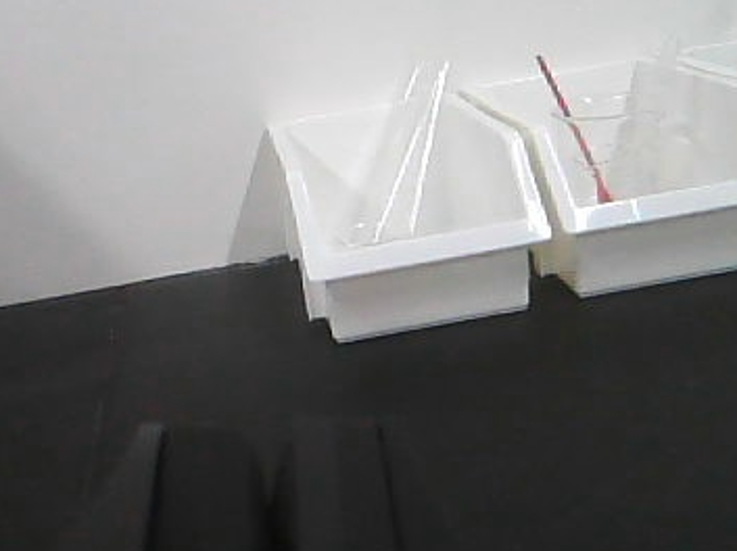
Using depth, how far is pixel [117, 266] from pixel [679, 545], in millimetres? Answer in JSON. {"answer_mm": 533}
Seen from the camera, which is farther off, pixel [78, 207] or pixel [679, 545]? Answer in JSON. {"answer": "pixel [78, 207]"}
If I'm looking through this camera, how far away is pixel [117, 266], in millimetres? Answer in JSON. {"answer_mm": 837}
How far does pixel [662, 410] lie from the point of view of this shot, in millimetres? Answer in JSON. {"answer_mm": 539}
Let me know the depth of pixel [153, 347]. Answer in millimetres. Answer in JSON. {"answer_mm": 701}
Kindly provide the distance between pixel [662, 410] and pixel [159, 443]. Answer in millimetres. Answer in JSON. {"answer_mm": 463}
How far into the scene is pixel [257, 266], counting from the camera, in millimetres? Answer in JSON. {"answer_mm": 835}
